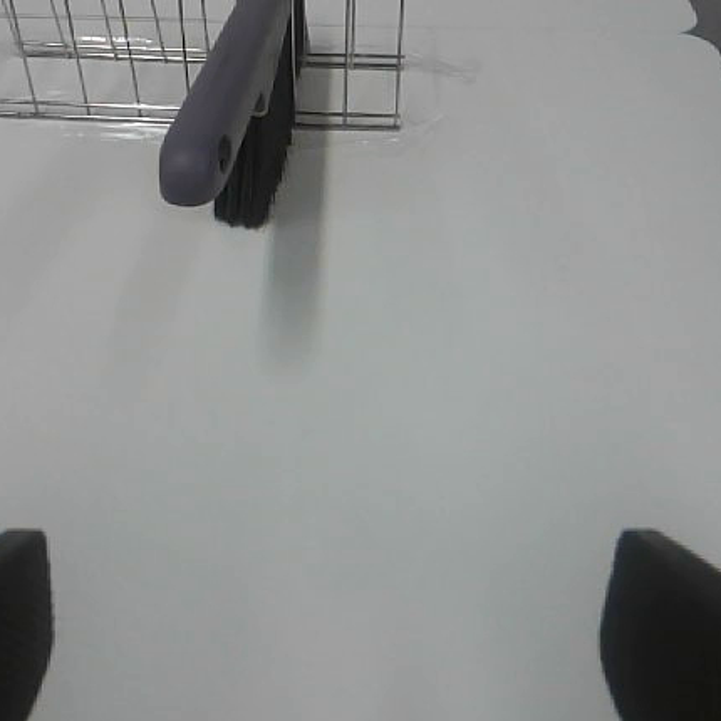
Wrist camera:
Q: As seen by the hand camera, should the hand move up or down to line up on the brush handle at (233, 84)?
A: up
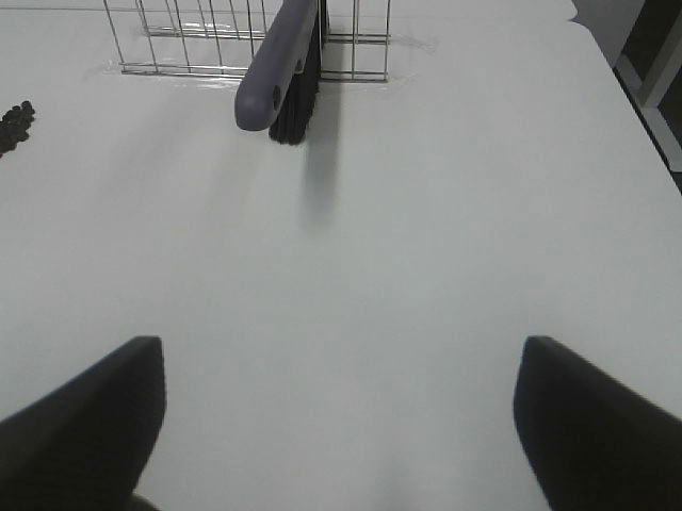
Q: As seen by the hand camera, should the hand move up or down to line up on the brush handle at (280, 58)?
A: up
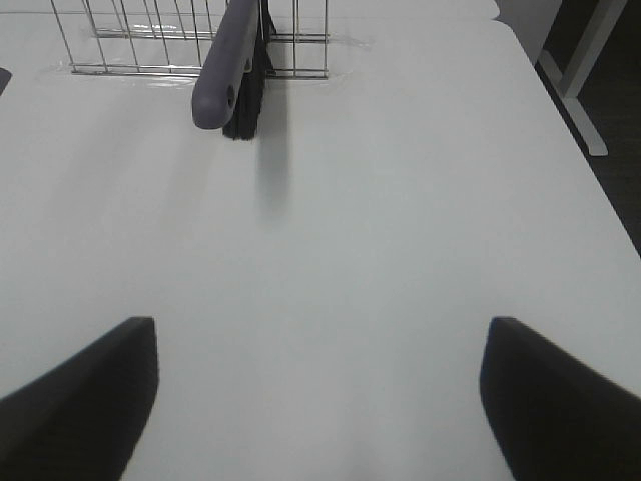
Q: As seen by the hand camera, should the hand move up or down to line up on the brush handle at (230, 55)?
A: up
